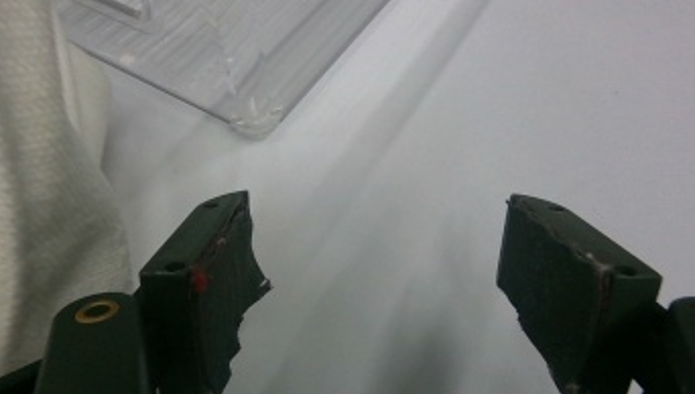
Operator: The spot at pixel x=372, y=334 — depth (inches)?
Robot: 5.0 inches.
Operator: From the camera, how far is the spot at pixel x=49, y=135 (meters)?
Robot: 0.103 meters.
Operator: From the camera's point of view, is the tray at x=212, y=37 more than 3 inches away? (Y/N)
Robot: Y.
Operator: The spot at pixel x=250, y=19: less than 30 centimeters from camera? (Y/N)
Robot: Y.
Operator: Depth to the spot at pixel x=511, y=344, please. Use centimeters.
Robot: 12.5 centimeters.
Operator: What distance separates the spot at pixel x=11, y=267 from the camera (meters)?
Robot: 0.108 meters.
